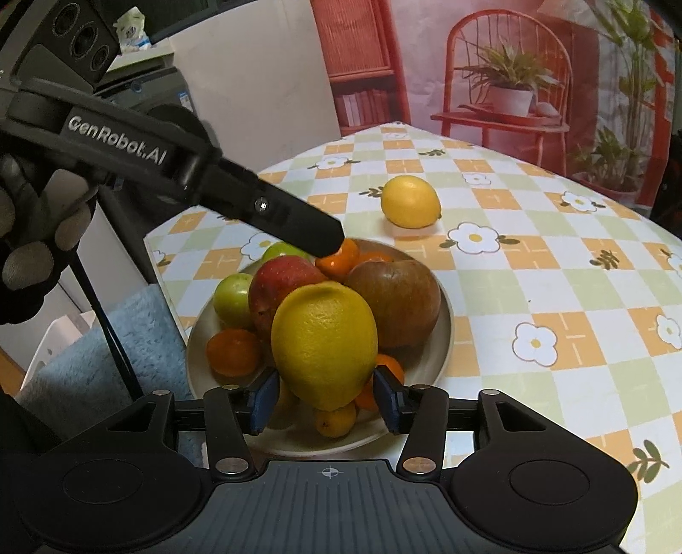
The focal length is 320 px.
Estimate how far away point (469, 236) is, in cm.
30.0
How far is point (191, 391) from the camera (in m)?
0.190
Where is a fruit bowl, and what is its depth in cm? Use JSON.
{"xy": [290, 435], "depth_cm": 17.6}
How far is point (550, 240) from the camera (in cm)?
27.4
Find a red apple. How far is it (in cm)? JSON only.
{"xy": [280, 275], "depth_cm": 19.8}
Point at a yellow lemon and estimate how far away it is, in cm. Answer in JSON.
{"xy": [323, 339], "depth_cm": 12.6}
